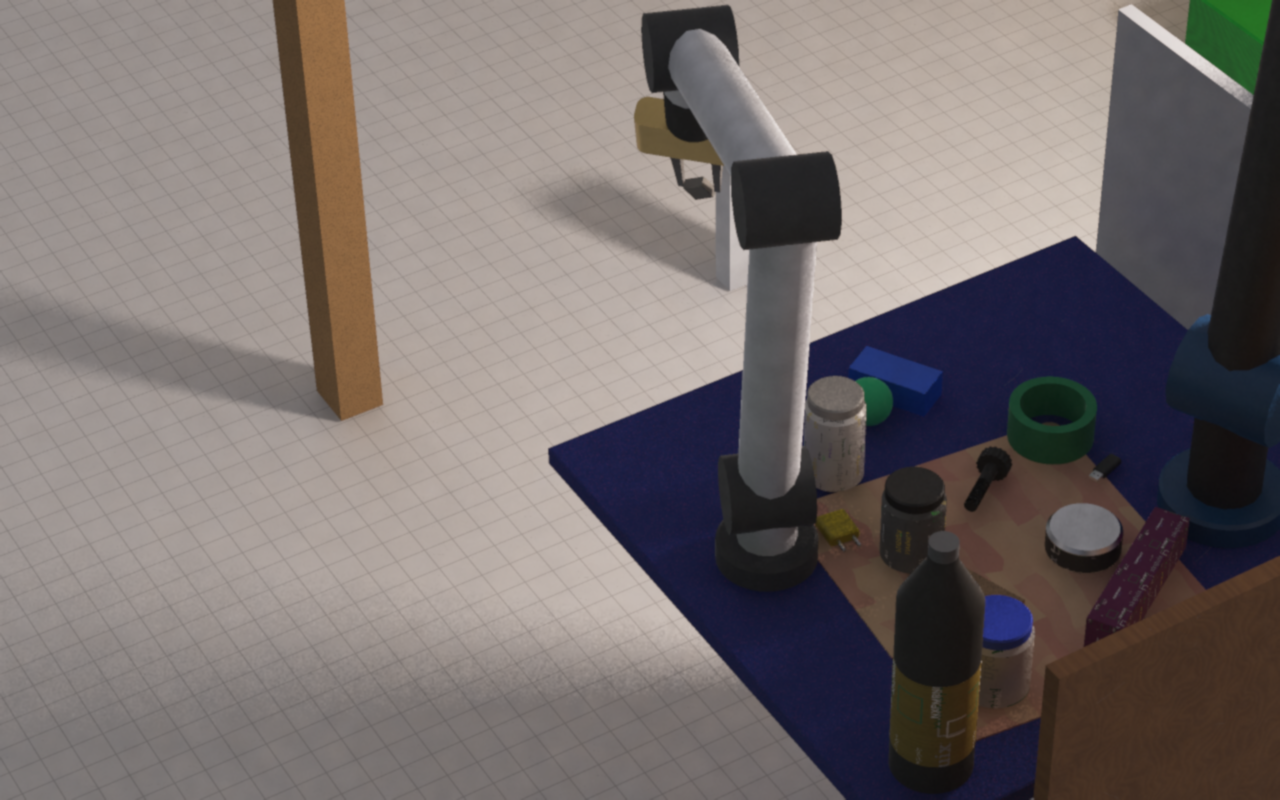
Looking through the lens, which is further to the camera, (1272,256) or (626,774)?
(626,774)

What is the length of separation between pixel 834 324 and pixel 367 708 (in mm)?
1108

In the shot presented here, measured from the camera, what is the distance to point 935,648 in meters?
3.04

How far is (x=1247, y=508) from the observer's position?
11.313ft

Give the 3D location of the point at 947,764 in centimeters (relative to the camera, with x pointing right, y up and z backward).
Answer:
(31.2, -37.0, -315.0)

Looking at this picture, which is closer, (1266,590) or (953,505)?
(1266,590)

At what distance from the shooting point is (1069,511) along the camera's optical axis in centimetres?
344.7

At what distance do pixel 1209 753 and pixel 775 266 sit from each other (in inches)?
24.80

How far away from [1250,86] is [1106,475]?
198.5 centimetres

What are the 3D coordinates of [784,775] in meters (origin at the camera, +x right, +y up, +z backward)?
(0.200, -0.521, -4.307)

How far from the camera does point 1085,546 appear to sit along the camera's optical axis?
133.96 inches

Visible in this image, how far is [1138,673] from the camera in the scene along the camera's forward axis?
9.029ft

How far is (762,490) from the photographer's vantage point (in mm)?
3332

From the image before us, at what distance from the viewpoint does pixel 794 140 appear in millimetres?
5461

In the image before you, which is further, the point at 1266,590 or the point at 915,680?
the point at 915,680

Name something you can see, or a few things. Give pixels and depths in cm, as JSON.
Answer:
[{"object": "USB stick", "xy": [1105, 467], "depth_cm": 353.9}, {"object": "jar", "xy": [835, 432], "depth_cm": 346.6}]

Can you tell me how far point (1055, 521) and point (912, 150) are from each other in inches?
81.76

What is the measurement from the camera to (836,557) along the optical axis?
3.45 meters
